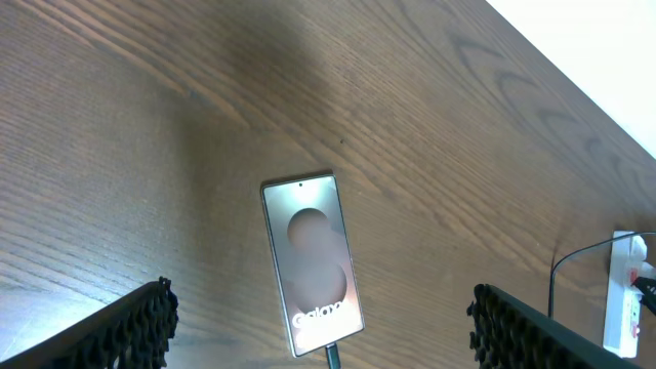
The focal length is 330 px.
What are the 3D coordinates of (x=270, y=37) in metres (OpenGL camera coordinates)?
(-0.062, 0.151, -0.339)

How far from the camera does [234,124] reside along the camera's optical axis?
312 mm

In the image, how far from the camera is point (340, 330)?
1.082 ft

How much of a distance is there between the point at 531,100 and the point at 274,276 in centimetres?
48.2

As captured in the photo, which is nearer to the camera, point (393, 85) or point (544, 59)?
point (393, 85)

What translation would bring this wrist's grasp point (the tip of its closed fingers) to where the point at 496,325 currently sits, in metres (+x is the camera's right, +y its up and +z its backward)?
(0.047, -0.005, 0.004)

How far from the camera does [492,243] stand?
0.45 metres

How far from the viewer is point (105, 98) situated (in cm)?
26.8

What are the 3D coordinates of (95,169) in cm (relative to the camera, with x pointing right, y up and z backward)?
(-18.5, 1.2, -25.9)

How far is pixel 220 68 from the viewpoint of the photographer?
0.31 m

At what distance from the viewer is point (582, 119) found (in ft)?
1.94

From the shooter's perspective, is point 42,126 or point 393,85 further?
point 393,85

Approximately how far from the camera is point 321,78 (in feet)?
1.18

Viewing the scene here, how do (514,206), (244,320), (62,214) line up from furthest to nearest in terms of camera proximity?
(514,206) > (244,320) > (62,214)

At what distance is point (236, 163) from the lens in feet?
1.01

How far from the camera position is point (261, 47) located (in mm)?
333

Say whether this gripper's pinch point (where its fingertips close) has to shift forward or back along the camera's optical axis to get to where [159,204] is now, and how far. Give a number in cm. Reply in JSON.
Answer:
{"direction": "forward", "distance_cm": 18.2}

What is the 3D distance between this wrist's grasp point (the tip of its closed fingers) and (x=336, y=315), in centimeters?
25.2

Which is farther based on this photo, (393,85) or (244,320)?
(393,85)

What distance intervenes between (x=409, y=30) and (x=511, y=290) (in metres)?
0.38

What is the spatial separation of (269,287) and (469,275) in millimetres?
265

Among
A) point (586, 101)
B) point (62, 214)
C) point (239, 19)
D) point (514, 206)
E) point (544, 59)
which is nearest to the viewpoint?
point (62, 214)

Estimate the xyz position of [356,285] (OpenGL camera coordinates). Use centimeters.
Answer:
(2.6, -10.4, -34.4)

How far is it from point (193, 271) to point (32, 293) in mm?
107

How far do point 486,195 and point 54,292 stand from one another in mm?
473

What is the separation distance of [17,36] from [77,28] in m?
0.04

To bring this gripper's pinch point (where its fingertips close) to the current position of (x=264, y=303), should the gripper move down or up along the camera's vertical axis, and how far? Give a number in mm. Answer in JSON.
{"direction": "down", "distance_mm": 76}
